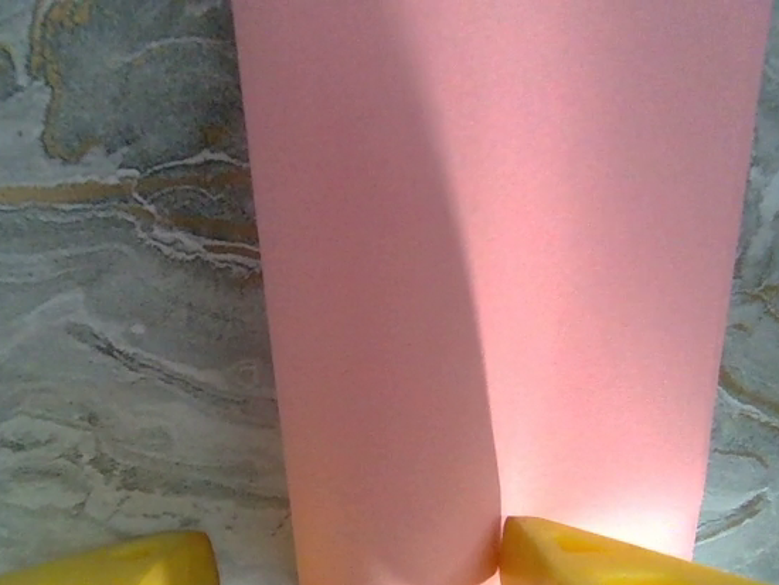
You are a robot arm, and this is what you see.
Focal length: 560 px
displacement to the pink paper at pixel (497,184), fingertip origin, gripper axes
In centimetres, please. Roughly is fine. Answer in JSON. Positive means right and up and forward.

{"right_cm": 2, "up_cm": 6, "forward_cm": 1}

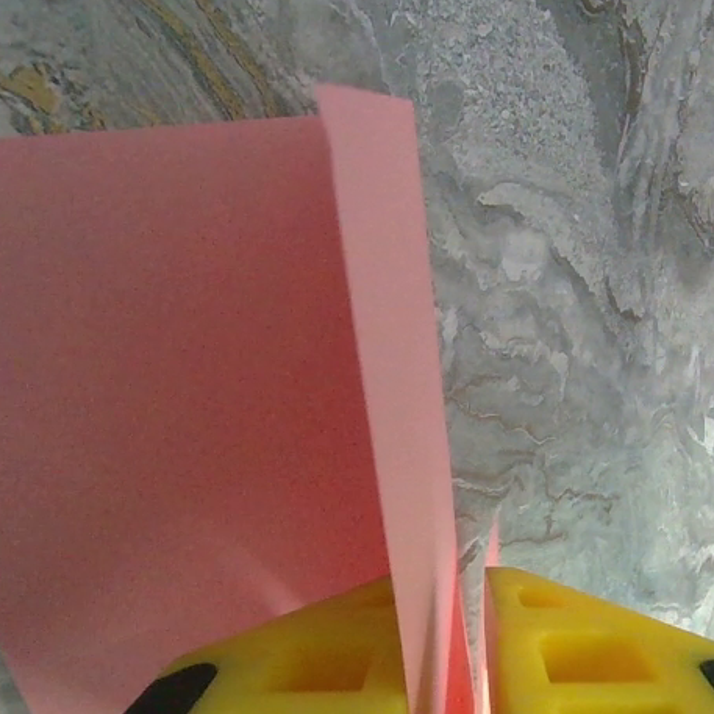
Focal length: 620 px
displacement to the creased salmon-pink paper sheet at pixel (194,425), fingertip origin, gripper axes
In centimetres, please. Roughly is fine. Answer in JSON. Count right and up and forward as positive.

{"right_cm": -4, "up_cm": 2, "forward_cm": 2}

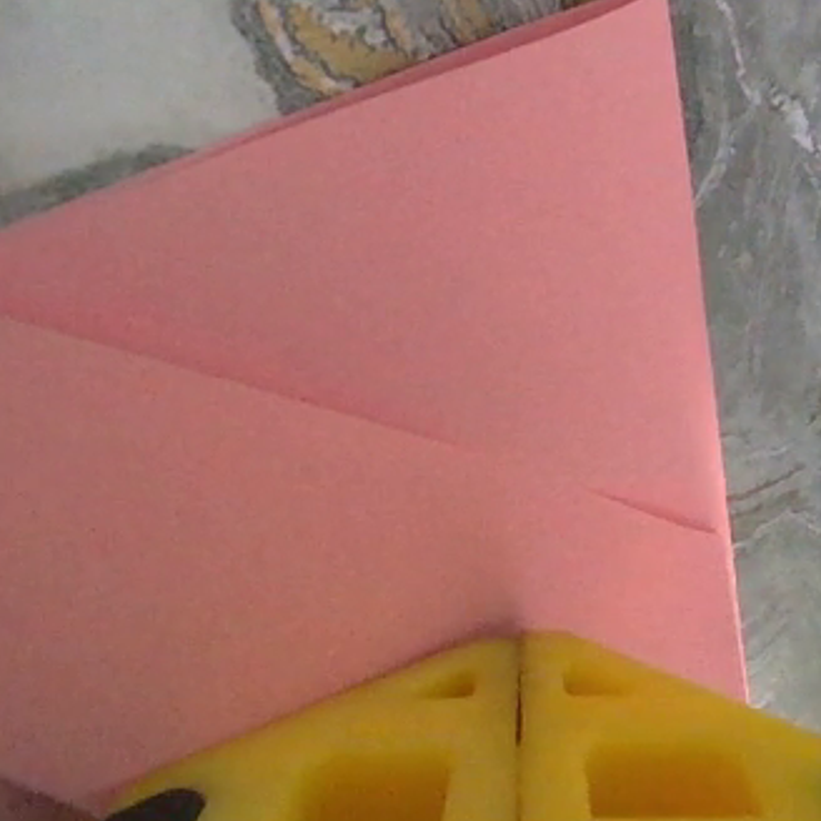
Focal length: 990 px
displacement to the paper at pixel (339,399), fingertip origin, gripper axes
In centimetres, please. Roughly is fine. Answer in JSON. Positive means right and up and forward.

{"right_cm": -1, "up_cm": 3, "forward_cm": -1}

